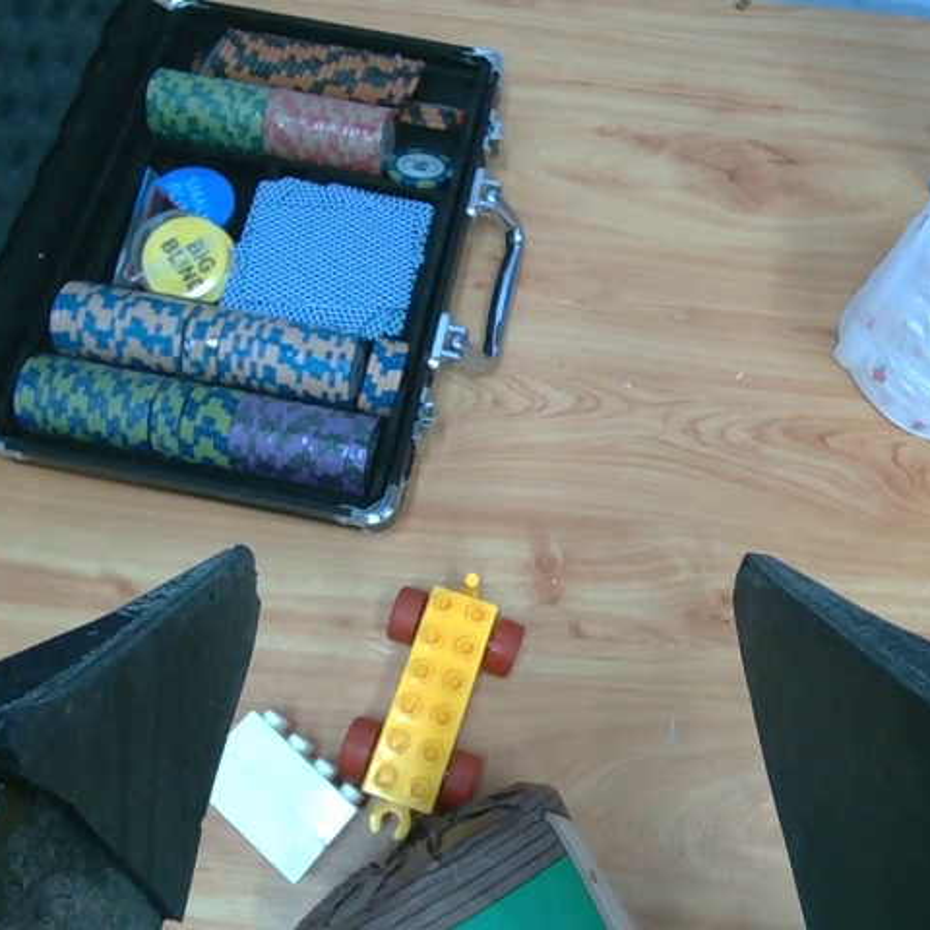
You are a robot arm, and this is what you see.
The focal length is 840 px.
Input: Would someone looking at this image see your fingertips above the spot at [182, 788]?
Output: yes
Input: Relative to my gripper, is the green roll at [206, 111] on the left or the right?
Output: left
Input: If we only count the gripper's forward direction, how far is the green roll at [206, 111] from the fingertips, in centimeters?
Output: 36.7
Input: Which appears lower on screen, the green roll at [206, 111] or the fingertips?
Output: the fingertips
